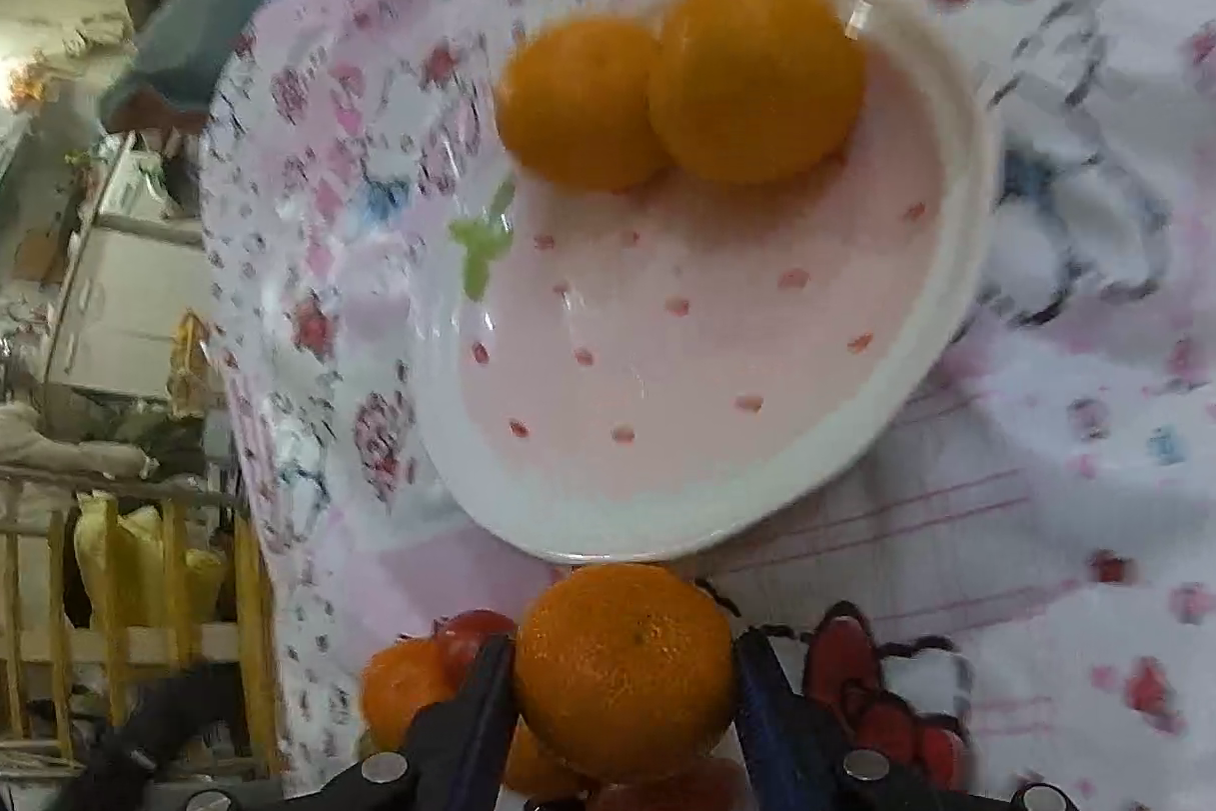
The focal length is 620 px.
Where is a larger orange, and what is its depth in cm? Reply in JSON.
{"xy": [624, 653], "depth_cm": 10.4}
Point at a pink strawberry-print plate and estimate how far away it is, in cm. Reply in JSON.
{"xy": [651, 364], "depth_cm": 17.8}
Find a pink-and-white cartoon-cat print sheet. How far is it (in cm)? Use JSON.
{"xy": [1124, 446], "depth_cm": 9.1}
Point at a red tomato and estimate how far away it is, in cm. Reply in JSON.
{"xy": [458, 640], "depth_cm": 18.4}
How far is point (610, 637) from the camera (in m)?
0.11
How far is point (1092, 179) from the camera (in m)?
0.09
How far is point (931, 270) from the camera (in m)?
0.11
